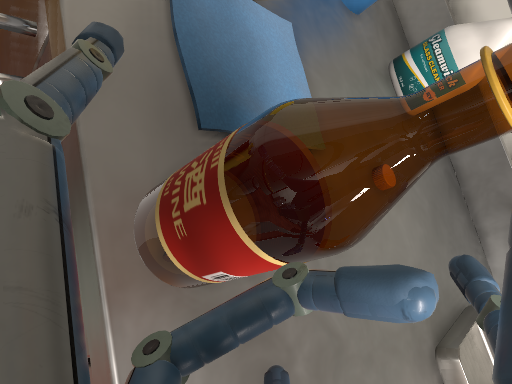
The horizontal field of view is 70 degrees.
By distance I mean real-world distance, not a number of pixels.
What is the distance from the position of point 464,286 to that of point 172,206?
146 millimetres

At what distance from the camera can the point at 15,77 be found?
32.4 cm

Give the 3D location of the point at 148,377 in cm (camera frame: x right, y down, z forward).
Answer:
(-3.0, 5.1, 10.0)

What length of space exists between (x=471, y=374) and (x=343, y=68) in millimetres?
445

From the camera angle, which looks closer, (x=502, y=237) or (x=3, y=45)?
(x=3, y=45)

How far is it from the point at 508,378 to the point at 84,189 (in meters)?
0.228

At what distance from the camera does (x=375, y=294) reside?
0.321 feet

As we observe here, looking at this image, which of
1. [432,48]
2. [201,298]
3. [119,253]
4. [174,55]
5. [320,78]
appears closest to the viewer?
[119,253]

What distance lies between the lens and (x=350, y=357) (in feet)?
1.090

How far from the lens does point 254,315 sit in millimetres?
111

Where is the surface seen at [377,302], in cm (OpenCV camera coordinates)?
(3.3, 3.0, 9.8)

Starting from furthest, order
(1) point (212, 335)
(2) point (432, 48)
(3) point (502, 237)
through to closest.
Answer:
(3) point (502, 237) → (2) point (432, 48) → (1) point (212, 335)

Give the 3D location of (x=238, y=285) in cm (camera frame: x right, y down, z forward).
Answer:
(-1.3, 7.1, 27.4)

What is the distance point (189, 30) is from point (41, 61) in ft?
0.486

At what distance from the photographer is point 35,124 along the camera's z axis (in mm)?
65

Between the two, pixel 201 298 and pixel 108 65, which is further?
pixel 201 298

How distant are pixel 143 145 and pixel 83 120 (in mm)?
41

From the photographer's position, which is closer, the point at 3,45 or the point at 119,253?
the point at 119,253

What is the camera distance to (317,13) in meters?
0.513

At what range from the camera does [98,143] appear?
0.770 feet

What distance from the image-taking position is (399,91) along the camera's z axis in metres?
0.609

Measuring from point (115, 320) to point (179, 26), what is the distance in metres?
0.240

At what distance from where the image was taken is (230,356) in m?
0.250
